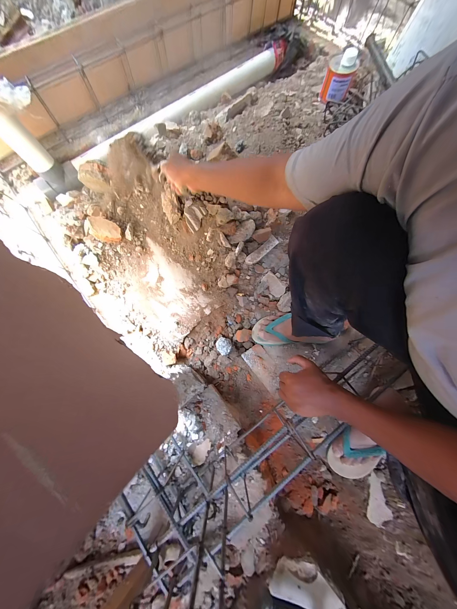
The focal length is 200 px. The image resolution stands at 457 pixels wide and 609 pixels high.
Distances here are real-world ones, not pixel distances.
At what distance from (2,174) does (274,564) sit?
1.735 meters

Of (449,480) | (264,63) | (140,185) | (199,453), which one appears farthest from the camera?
(264,63)

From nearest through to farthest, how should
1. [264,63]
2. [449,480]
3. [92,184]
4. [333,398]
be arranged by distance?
[449,480] < [333,398] < [92,184] < [264,63]

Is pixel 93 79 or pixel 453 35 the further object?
pixel 93 79

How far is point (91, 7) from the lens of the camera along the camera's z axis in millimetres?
1007

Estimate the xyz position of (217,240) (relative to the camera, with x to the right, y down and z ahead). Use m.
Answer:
(-0.039, -0.222, 0.692)

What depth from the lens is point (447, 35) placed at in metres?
0.650

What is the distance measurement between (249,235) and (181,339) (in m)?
0.423

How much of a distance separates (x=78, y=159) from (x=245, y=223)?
2.766 ft

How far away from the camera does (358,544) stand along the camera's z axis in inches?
24.54

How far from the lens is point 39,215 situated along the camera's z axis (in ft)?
2.707

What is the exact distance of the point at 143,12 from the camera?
0.799 m

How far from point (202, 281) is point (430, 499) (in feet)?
2.331

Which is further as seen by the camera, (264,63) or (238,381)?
(264,63)

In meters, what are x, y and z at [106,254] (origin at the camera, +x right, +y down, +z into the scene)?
(-0.444, -0.181, 0.729)

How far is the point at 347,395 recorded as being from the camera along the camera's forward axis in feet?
1.354

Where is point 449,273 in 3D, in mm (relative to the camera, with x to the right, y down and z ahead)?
(225, -32, 204)

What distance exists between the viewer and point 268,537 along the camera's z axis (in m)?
0.568

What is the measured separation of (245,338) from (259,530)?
541mm

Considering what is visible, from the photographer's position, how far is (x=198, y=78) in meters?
1.026

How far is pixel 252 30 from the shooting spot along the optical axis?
105.5 centimetres

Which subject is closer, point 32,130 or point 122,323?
point 122,323

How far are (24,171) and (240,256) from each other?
1040 mm
